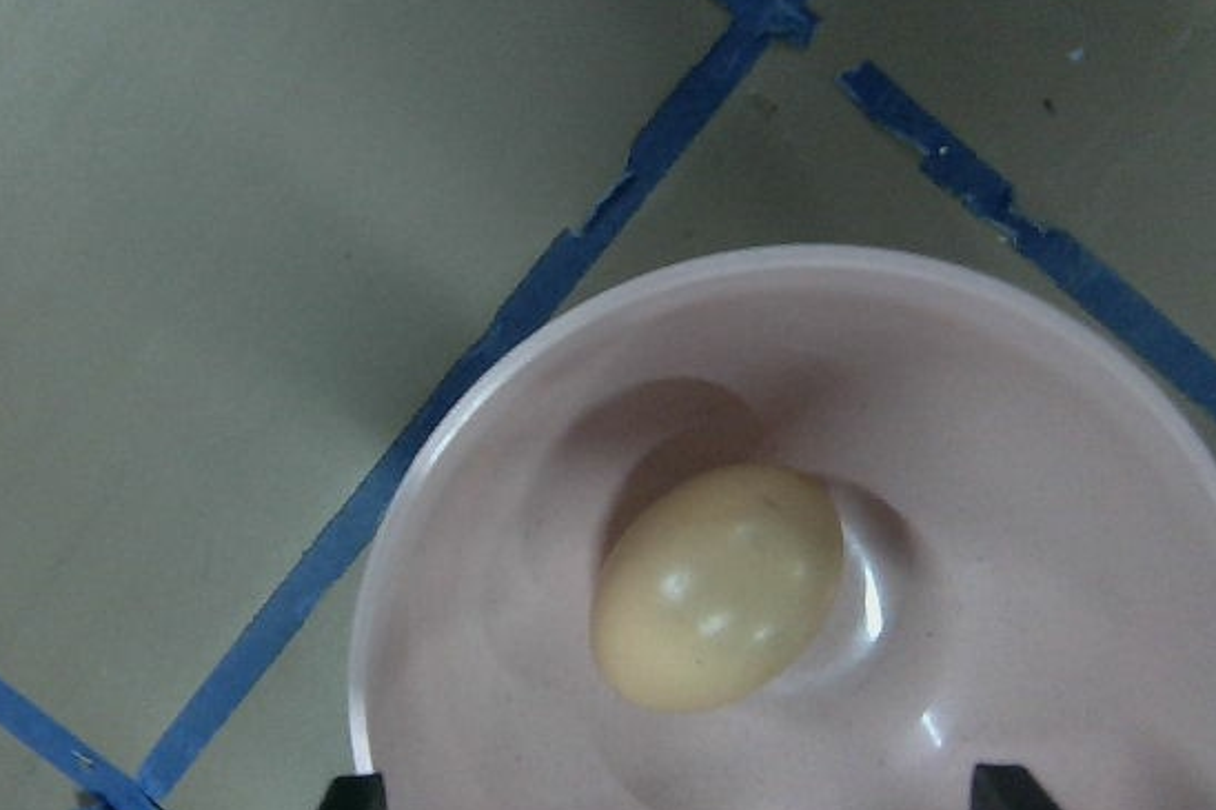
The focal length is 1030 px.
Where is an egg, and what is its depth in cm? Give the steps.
Pixel: (715, 589)
Endpoints: (600, 665), (836, 508)
Span in the image = √((836 − 600)² + (665 − 508)²) = 283 px
True span ≈ 5.5 cm
Distance = focal length × true span ÷ span in the image = 1030 × 5.5 ÷ 283 = 20.0 cm
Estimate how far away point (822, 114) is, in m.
0.218
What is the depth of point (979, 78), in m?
0.215
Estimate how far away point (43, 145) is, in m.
0.227
